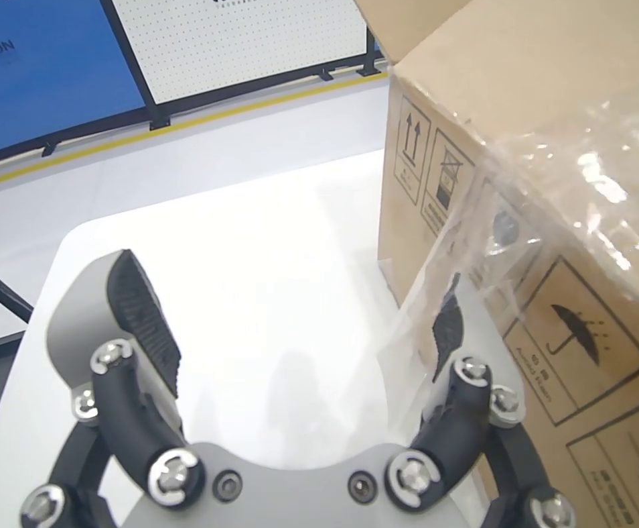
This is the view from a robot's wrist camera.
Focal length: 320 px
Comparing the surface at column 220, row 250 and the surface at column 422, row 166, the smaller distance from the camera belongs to the surface at column 422, row 166.
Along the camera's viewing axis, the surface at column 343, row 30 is 2.02 metres out.
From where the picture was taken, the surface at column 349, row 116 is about 1.80 metres away.
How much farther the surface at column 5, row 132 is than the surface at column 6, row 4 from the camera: 0.36 metres.
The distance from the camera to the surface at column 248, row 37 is 1.84 metres.
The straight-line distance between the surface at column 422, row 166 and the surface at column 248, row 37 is 2.19 metres.
